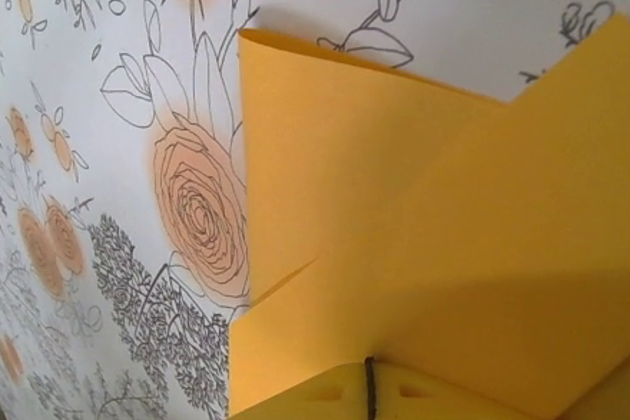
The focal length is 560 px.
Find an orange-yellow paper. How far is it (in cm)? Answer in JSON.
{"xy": [564, 225], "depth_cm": 6.2}
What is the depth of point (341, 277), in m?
0.089
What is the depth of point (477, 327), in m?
0.075
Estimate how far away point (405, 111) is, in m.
0.072
